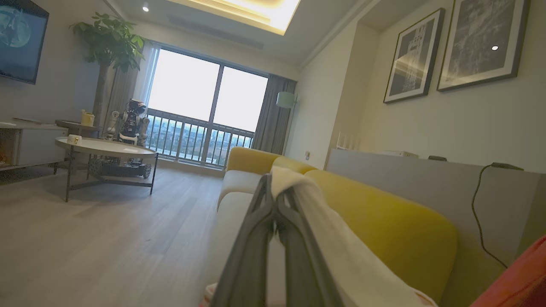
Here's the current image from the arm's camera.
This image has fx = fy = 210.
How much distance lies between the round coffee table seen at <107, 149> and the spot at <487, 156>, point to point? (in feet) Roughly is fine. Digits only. 8
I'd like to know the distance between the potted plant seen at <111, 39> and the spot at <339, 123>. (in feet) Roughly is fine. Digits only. 9
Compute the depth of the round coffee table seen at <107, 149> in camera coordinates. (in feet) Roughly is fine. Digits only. 6
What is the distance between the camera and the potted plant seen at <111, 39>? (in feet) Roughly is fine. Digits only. 8
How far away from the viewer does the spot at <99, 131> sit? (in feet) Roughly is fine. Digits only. 8
